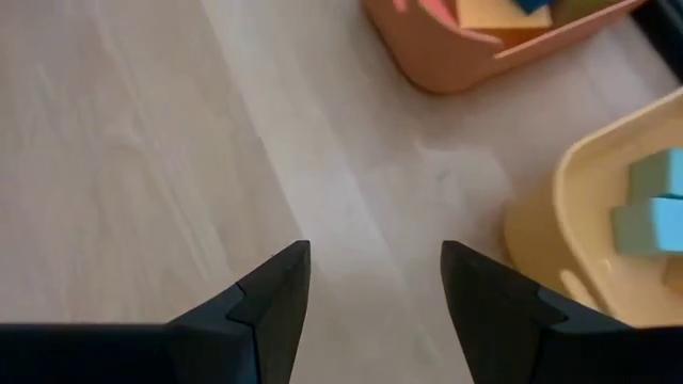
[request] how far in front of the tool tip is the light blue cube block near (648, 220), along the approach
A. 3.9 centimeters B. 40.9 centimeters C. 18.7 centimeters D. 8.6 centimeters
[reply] D
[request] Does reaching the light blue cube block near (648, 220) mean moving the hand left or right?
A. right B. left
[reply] A
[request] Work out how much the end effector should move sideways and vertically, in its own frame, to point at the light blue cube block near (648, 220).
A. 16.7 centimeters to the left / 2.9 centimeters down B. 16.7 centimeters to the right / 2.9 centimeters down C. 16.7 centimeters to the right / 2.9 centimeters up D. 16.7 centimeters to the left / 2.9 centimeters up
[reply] B
